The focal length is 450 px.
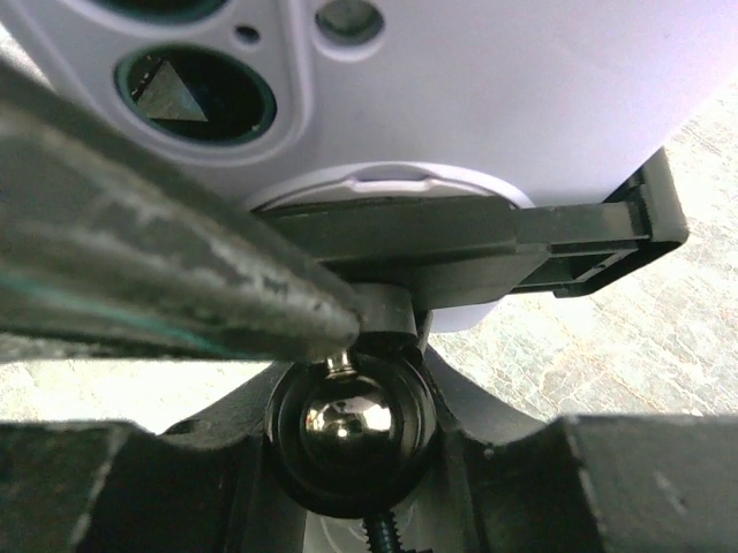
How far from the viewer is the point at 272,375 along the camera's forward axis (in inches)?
4.09

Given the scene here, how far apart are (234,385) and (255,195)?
212mm

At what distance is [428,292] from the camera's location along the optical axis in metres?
0.079

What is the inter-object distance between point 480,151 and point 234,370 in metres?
0.229

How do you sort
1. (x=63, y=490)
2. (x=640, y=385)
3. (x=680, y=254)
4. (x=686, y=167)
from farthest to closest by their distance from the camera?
(x=686, y=167) → (x=680, y=254) → (x=640, y=385) → (x=63, y=490)

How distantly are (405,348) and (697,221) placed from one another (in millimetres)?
299

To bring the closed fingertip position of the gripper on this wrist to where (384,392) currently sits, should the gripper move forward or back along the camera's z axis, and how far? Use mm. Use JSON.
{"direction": "back", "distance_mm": 77}

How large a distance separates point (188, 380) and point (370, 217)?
228 millimetres

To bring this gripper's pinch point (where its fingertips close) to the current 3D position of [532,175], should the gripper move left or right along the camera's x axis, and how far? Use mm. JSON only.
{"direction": "right", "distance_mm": 26}

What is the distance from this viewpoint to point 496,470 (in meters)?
0.050

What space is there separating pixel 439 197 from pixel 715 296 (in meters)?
0.275

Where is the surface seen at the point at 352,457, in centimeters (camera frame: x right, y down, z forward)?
(-0.2, 2.8, 6.9)

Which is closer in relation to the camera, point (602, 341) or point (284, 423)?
point (284, 423)

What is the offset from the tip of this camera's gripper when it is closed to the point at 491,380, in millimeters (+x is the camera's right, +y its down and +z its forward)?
(70, 36, 97)

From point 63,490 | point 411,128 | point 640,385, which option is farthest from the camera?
point 640,385

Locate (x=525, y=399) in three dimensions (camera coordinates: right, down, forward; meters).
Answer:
(0.085, 0.065, 0.240)

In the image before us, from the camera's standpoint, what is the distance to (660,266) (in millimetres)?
274

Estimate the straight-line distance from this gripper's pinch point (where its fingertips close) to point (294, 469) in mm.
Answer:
80

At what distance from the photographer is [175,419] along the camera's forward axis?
246 mm

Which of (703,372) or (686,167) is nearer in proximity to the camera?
(703,372)

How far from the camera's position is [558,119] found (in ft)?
0.183

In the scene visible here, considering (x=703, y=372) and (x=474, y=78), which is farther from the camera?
(x=703, y=372)

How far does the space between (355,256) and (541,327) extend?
0.729 feet

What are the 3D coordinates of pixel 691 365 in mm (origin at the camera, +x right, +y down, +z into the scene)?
(177, 48, 243)

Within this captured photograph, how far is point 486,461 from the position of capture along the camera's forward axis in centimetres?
5.4

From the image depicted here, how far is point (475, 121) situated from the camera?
55 mm

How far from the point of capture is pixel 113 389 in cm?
25.7
